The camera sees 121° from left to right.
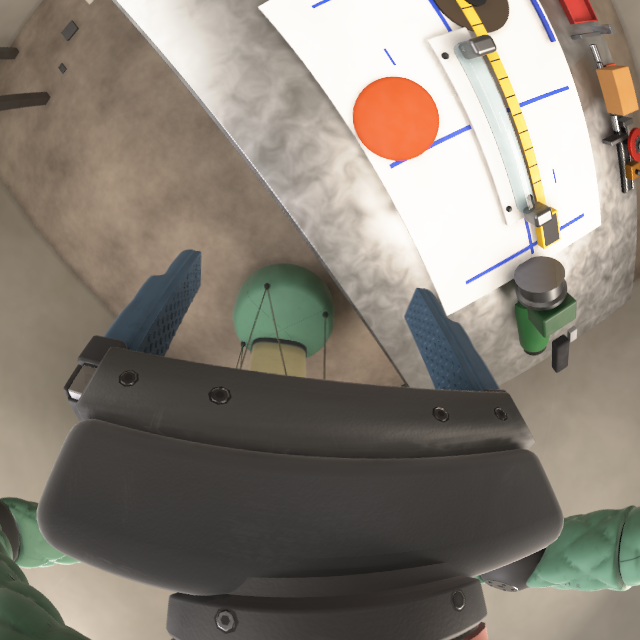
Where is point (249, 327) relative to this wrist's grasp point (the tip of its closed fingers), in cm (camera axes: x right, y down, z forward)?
(-34.5, 5.5, 132.3)

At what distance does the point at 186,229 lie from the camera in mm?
1371

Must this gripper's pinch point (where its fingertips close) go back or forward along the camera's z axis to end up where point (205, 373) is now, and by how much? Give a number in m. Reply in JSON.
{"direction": "back", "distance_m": 0.090}

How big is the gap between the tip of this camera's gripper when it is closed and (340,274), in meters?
0.558

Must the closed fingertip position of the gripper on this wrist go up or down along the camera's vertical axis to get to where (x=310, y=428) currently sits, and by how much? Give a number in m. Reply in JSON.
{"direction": "down", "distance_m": 0.039}

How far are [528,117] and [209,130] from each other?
3.994ft

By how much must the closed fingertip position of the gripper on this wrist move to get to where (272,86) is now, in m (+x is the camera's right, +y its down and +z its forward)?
(-0.085, -0.423, 0.297)

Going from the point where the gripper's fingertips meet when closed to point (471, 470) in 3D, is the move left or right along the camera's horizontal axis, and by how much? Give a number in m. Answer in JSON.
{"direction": "right", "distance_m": 0.037}

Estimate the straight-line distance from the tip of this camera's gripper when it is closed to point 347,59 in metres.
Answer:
0.534

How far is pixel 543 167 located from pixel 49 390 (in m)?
2.047

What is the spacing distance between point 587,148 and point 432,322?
2.806 ft

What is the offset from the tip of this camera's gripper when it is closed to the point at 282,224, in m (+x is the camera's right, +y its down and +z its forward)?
(-0.175, -0.440, 1.244)

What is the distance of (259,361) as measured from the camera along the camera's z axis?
1.377 metres

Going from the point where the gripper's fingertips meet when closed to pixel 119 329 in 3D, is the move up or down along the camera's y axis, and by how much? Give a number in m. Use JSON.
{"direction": "down", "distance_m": 0.021}

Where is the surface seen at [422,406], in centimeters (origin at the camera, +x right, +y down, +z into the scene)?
(2.4, 2.1, 6.7)

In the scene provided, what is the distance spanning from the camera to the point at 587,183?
1.744 feet

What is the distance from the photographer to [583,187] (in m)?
0.540

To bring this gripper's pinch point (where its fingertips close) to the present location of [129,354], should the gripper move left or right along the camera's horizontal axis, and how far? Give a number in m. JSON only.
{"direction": "left", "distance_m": 0.039}

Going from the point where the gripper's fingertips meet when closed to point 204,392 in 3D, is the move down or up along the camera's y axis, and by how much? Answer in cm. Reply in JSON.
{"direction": "down", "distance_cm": 3.3}

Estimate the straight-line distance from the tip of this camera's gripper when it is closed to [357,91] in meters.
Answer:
0.513
